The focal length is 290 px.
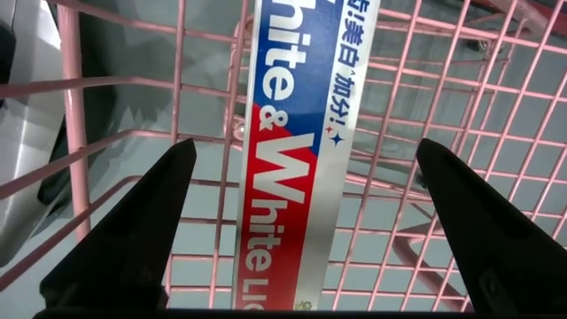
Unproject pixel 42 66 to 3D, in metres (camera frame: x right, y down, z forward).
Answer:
(-0.391, -0.158, 0.461)

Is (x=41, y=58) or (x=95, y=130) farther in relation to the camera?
(x=95, y=130)

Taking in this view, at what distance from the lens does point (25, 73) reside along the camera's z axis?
45.8 centimetres

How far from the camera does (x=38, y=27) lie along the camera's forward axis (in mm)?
444

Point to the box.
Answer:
[288, 177]

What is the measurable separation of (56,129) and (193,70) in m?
0.31

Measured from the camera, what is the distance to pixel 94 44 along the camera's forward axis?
649mm

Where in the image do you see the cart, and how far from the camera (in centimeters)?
(77, 159), 8.9 centimeters

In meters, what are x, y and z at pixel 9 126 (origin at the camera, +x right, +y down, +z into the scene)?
(-0.456, -0.064, 0.476)

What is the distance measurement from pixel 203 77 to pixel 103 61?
0.761 feet

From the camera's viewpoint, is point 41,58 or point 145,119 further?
point 145,119

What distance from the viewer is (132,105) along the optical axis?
2.322 ft

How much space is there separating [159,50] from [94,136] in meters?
0.25

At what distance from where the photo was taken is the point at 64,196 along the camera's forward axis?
656 mm

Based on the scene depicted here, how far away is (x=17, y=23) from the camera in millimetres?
441

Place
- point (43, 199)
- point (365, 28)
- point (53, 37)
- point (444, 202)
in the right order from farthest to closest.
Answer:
point (43, 199), point (53, 37), point (444, 202), point (365, 28)

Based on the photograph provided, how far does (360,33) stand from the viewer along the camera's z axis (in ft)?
0.27

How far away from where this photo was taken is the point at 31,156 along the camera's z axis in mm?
499

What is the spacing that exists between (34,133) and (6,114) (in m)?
0.05
